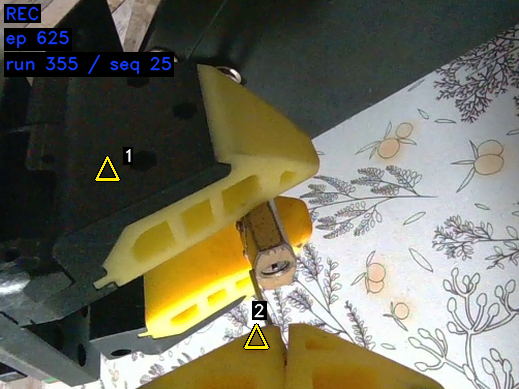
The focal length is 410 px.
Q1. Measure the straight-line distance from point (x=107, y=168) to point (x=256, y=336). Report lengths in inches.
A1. 1.8

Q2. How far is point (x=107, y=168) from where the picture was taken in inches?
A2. 3.4

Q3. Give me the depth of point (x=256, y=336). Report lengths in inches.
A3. 3.3

